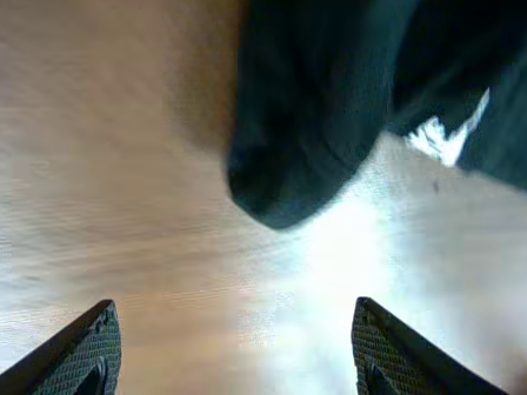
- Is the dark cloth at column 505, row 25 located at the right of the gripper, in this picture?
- yep
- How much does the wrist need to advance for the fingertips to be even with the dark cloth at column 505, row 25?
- 8.3 cm
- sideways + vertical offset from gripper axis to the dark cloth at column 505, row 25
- 10.0 cm to the right, 6.3 cm up
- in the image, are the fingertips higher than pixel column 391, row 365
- yep
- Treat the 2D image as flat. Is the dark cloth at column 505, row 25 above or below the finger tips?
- above
